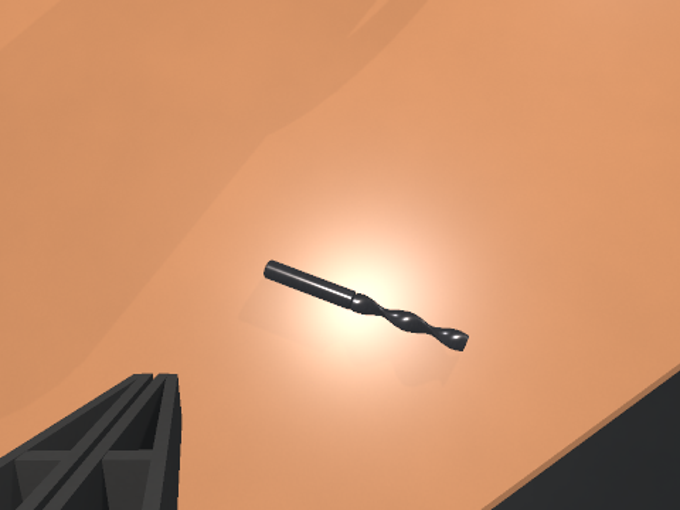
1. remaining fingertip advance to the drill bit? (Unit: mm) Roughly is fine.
Along the gripper's pointing direction, the drill bit lies ahead of the fingertips by 61 mm.
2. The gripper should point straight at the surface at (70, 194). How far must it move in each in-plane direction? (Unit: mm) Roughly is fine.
The lateral and vertical move bringing the gripper in line with the surface at (70, 194) is 59 mm to the left and 23 mm up.
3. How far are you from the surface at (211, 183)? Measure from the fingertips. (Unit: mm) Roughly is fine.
The surface at (211, 183) lies roughly 95 mm from the fingertips.
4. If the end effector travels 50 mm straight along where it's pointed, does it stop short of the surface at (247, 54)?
Yes
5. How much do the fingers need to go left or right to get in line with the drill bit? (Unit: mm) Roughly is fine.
The off-center distance of the drill bit from the gripper centerline is 39 mm to the right.
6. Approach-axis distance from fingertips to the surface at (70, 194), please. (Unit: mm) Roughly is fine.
The along-axis distance from the fingertips to the surface at (70, 194) works out to 90 mm.
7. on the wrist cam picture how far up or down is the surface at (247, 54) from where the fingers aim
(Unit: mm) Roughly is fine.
From the hand camera's perspective, the surface at (247, 54) is offset from the gripper centerline by 70 mm up.
